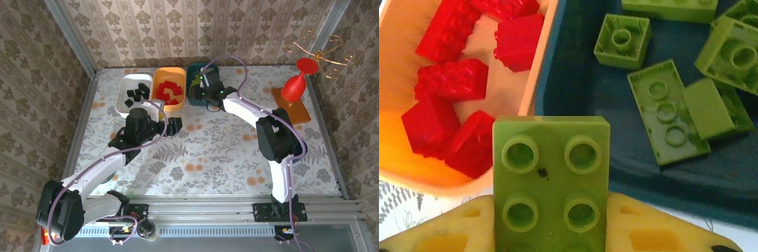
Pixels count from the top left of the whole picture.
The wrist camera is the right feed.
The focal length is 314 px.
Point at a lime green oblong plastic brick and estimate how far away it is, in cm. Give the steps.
Location: (551, 175)
Edges: (494, 201), (606, 201)
Apparent size = 606 - 494 = 112 px
Real size: about 3.0 cm
Depth = focal length * real size / apparent size = 314 * 3.0 / 112 = 8.4 cm
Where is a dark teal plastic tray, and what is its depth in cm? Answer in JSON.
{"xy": [734, 199], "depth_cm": 17.7}
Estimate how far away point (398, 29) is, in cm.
27.3
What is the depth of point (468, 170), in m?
0.23
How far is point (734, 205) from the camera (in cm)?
17.0
